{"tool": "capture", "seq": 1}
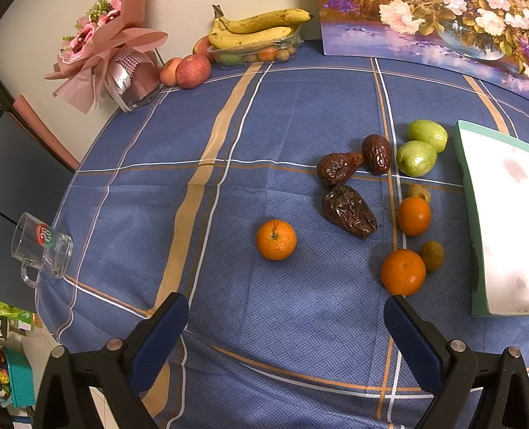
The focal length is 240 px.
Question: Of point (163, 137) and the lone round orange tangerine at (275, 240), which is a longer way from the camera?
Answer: Point (163, 137) is more distant.

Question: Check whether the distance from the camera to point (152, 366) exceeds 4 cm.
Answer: Yes.

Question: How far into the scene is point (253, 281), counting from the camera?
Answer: 20.7 cm or so.

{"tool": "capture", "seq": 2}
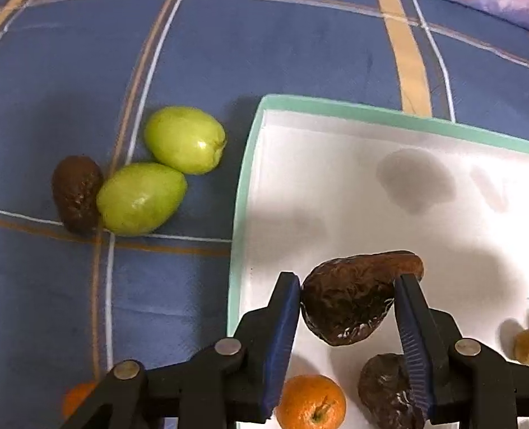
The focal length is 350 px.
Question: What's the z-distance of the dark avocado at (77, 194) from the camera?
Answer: Looks like 17.7 cm.

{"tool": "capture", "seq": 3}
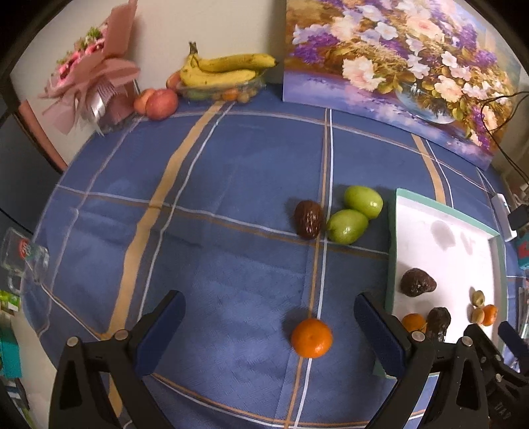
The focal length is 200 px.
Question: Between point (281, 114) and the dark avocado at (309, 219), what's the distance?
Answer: Approximately 23.6 cm.

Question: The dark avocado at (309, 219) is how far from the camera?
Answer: Approximately 21.1 cm.

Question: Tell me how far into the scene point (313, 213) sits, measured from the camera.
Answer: Its depth is about 21.2 cm.

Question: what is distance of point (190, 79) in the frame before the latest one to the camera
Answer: About 23.0 cm.

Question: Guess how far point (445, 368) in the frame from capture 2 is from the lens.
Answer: The depth is 6.5 cm.

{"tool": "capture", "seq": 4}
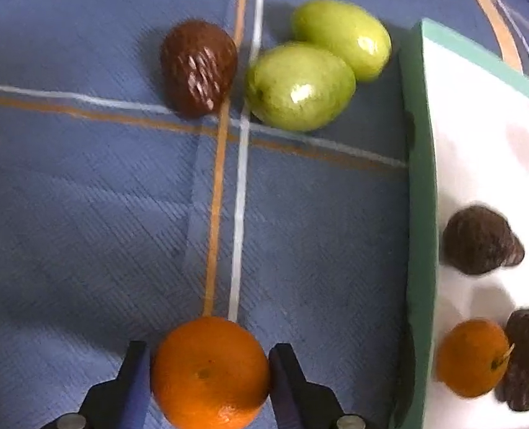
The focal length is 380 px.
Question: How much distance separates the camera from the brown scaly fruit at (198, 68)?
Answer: Its depth is about 14.1 cm.

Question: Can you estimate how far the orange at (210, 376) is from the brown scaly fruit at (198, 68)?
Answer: About 11.2 cm, straight-line.

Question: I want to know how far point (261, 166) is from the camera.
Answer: It's 16.1 cm away.

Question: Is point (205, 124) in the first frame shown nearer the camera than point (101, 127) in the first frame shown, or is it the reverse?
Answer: Point (205, 124) in the first frame shown, by the look of it.

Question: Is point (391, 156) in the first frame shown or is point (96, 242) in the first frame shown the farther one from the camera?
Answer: Point (96, 242) in the first frame shown, I'd say.

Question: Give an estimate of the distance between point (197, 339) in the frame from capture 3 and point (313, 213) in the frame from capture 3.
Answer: It's about 18.1 cm.

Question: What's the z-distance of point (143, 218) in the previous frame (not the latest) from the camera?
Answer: 24.3 cm.

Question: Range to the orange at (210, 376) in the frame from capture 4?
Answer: Approximately 9.8 cm.

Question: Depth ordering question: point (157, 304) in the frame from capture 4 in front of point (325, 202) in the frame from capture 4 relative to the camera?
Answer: Yes.

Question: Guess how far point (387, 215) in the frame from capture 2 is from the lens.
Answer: Somewhere near 20.6 cm.

